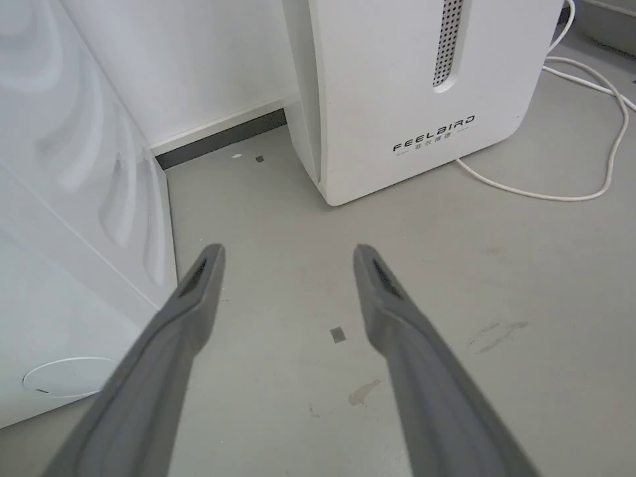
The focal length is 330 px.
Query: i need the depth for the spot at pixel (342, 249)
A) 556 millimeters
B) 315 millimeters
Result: A) 556 millimeters
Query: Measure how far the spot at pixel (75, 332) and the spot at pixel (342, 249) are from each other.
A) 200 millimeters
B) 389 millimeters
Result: B) 389 millimeters
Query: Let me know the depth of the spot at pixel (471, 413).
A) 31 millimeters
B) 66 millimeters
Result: B) 66 millimeters
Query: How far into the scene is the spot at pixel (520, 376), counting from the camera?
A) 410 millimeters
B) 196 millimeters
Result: A) 410 millimeters
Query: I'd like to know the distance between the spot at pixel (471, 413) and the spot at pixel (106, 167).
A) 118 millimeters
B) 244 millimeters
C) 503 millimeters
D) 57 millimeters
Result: C) 503 millimeters
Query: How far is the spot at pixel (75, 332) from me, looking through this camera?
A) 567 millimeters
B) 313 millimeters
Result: B) 313 millimeters
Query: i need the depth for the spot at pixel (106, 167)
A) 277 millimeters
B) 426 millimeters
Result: B) 426 millimeters
